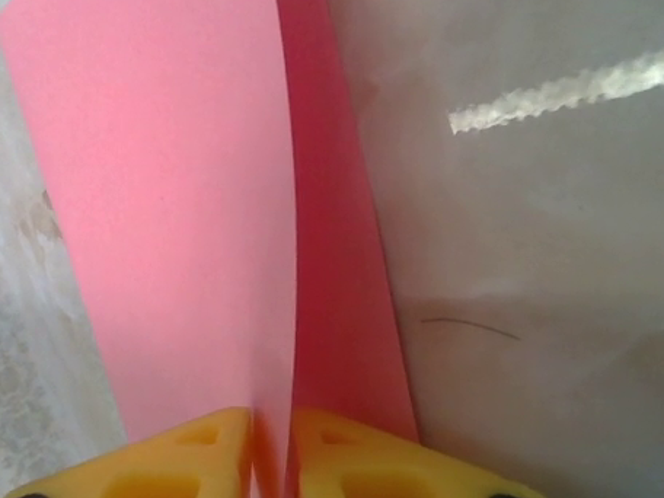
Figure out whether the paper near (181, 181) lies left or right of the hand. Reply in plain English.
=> To reach the paper near (181, 181), the hand has to go left.
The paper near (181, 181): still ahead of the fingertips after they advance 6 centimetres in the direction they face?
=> No
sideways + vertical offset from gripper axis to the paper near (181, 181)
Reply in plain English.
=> To center the paper near (181, 181) on the tool axis, the gripper moves 1.6 centimetres to the left and 3.4 centimetres up.
